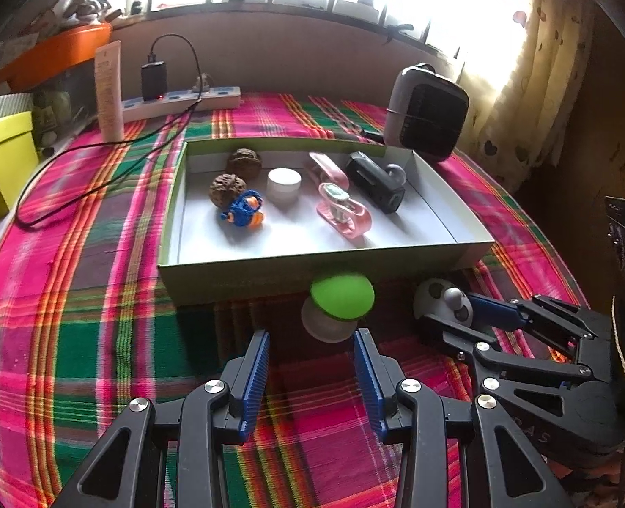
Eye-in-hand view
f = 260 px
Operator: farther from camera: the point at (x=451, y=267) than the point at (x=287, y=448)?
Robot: yep
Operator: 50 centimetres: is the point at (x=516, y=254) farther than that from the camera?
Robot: nope
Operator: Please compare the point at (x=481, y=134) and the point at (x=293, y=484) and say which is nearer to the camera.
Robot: the point at (x=293, y=484)
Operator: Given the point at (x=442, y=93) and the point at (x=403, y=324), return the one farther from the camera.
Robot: the point at (x=442, y=93)
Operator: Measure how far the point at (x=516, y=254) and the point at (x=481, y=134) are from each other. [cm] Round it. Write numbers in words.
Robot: sixty-two centimetres
